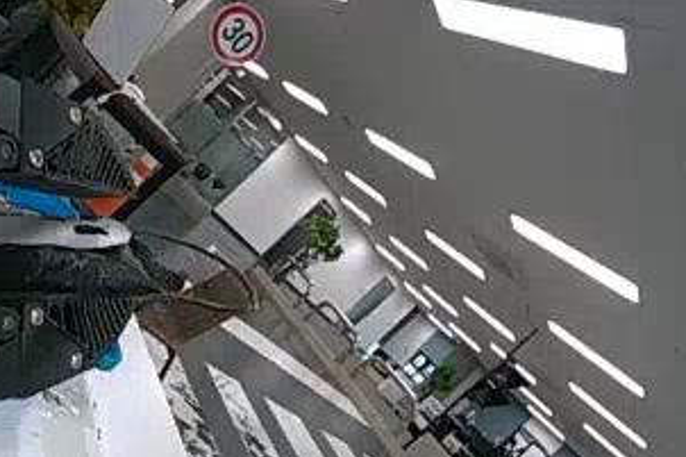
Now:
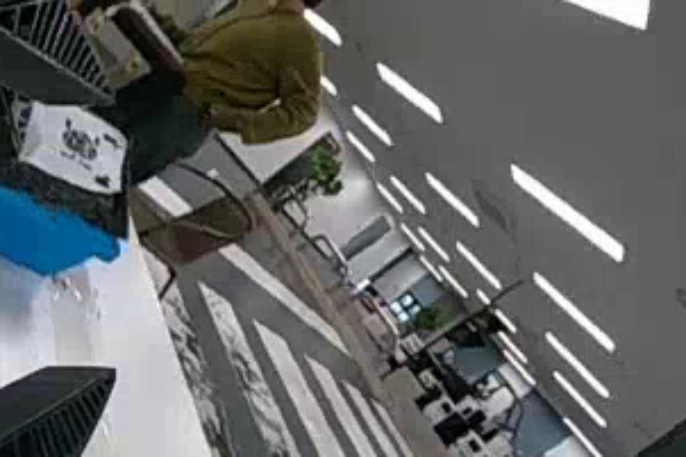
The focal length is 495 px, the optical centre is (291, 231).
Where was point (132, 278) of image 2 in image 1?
[135, 381]
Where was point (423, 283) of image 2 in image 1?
[434, 341]
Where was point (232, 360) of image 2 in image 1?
[247, 445]
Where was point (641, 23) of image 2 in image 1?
[621, 68]
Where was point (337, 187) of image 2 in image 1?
[337, 252]
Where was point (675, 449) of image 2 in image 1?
out of view
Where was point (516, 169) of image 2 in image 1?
[516, 218]
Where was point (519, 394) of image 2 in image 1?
[550, 451]
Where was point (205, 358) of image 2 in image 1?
[219, 447]
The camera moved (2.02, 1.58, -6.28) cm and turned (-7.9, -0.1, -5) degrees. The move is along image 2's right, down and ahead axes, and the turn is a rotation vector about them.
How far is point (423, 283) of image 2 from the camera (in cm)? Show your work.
In image 1: (434, 341)
Lens distortion: small
Without the rotation = (434, 341) rotated by (7.9, 0.1, 5) degrees = (425, 283)
Parallax in x = 425 - 423 = 2 px, too small to triangulate
Estimated depth ≈ 767.1 cm
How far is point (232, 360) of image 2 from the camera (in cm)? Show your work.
In image 1: (247, 445)
Lens distortion: small
Without the rotation = (247, 445) rotated by (7.9, 0.1, 5) degrees = (235, 364)
Parallax in y = 364 - 360 = 4 px, too small to triangulate
Estimated depth ≈ 304.2 cm
